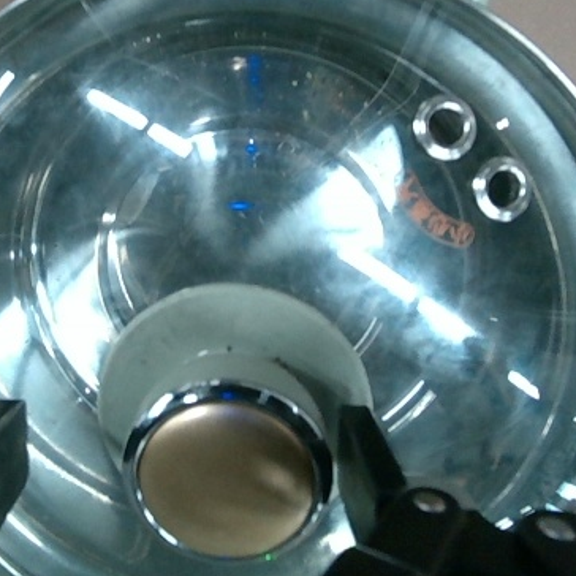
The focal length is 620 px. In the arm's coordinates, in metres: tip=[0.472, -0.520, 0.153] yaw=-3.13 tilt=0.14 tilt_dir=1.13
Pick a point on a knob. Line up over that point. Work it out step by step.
Knob: at (233, 467)
Going straight down, the gripper lands at: (183, 444)
Error right in the picture ≈ 0.015 m
Error up in the picture ≈ 0.019 m, after correcting for the viewing angle (in raw pixels, the point is below the landing spot)
Picture right, in the arm's axes = (cos(yaw), sin(yaw)) = (cos(-3.13), sin(-3.13)) = (-1.000, -0.012)
Picture up, in the arm's axes = (-sin(yaw), cos(yaw)) = (0.012, -1.000)
Move = error right * picture right + error up * picture up = 0.015 * (-1.000, -0.012) + 0.019 * (0.012, -1.000) = (-0.015, -0.019) m
Target = tip + move = (0.472, -0.520) + (-0.015, -0.019) = (0.457, -0.539) m
Distance to move = sqrt((-0.015)^2 + (-0.019)^2) = 0.024 m
Lined up before moving (within 0.02 m)? 0.024 >= 0.02, so no
